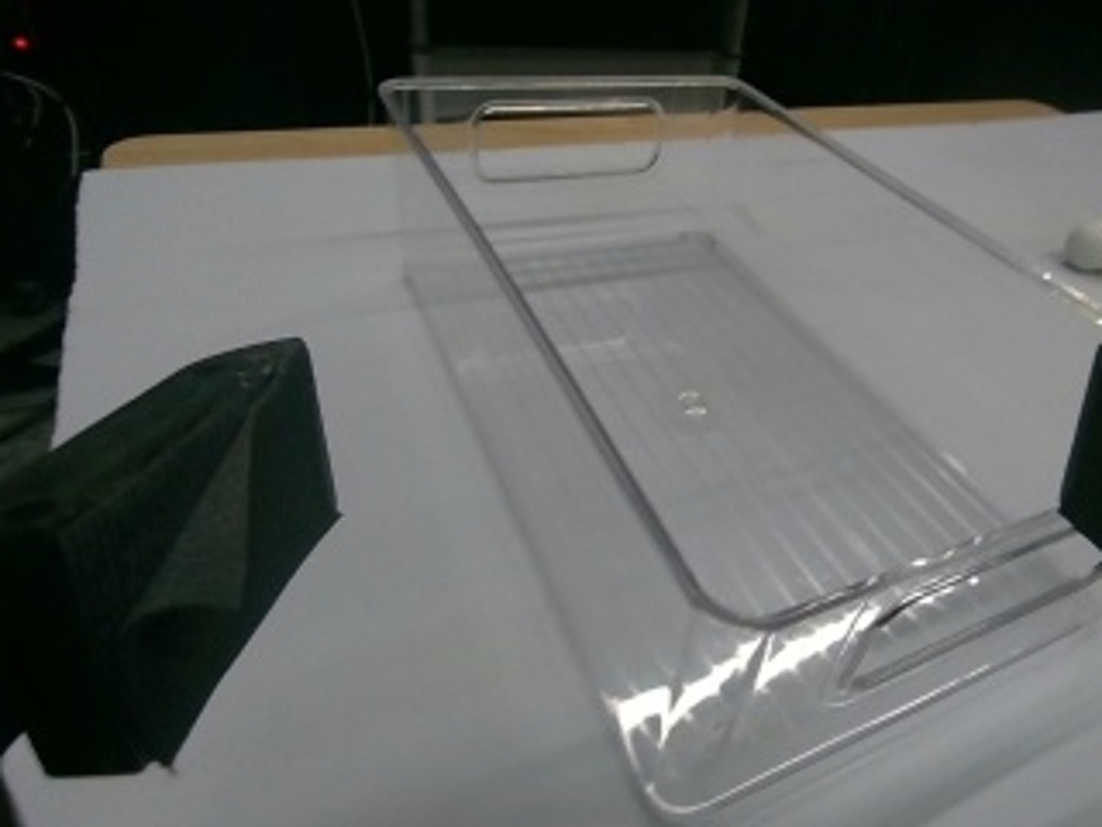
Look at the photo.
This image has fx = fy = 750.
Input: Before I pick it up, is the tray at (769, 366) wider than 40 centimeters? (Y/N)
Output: N
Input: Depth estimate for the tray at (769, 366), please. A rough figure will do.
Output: Around 12 inches.
